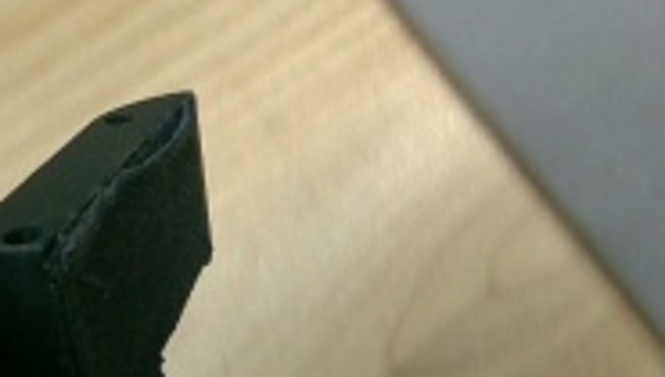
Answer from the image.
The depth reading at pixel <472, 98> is 15 centimeters.
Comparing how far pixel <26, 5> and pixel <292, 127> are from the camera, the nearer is pixel <292, 127>.
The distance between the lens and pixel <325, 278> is 14 centimeters.
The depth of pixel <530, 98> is 14 centimeters.
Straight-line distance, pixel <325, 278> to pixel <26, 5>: 10 centimeters.
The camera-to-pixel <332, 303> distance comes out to 14 centimeters.
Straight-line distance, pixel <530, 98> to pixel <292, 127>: 5 centimeters.
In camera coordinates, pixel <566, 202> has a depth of 13 centimeters.
